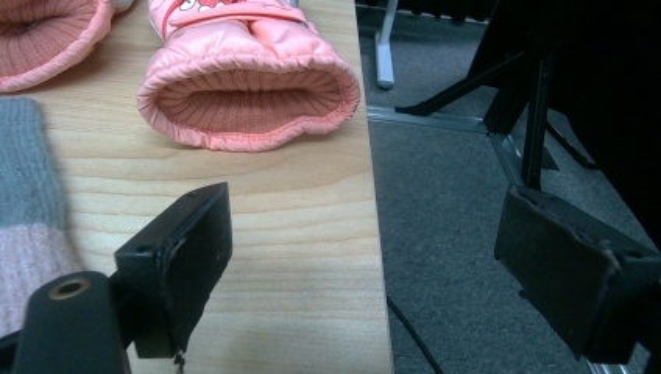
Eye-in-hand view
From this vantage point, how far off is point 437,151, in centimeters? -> 115.3 cm
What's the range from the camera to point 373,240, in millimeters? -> 144 mm
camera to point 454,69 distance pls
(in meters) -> 1.583 m
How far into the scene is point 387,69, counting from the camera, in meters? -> 1.436 m
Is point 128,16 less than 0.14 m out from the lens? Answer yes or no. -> no
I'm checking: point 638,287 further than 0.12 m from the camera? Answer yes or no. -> no
